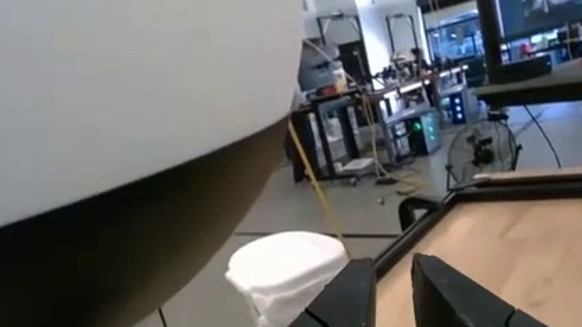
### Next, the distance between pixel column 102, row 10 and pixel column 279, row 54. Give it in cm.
4.6 centimetres

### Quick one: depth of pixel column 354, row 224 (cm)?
318.6 centimetres

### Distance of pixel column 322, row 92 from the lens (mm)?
4458 millimetres

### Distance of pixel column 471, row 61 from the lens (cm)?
452.1 centimetres

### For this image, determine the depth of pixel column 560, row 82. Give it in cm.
100.9 centimetres

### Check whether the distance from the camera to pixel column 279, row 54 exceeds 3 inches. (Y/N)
Y

